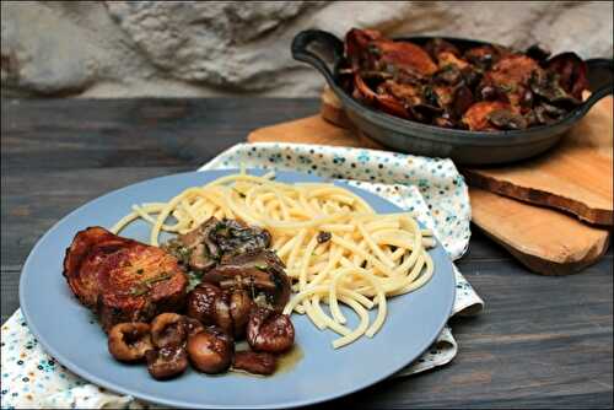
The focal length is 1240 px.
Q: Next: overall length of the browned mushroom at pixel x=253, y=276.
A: About 47 mm.
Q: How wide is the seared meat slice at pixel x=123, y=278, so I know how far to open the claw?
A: About 72 mm.
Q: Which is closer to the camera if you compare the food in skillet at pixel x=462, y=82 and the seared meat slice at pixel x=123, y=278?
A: The seared meat slice.
